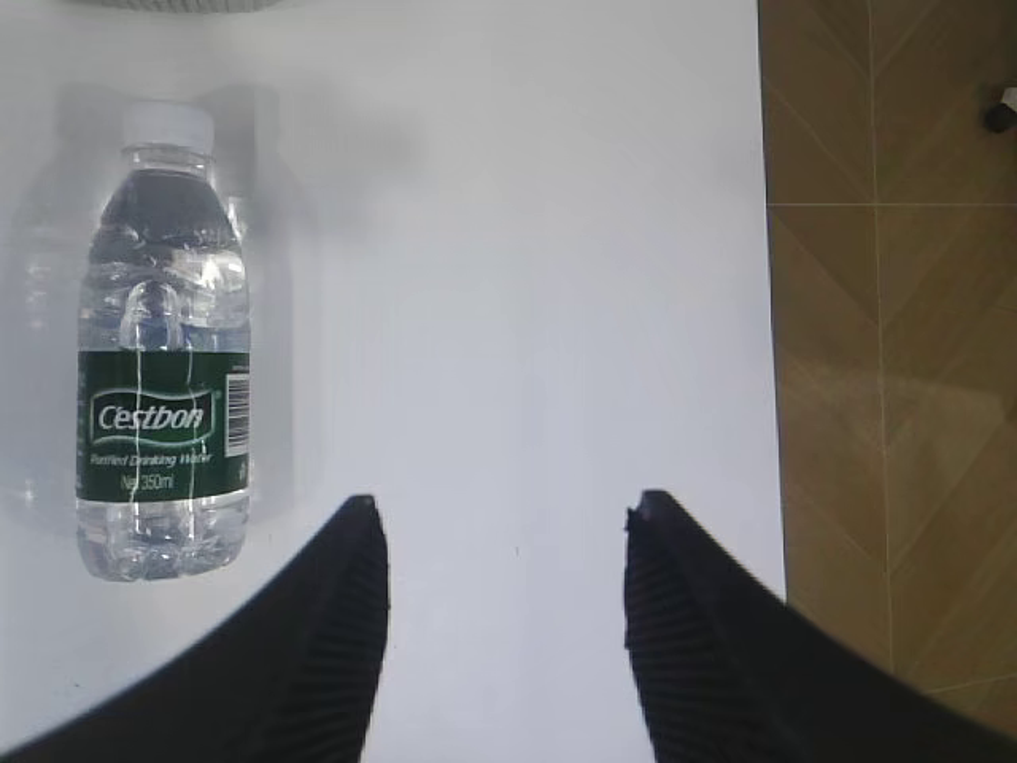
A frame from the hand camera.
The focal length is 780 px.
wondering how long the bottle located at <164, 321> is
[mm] around 177 millimetres
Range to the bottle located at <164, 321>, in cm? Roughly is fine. around 28 centimetres
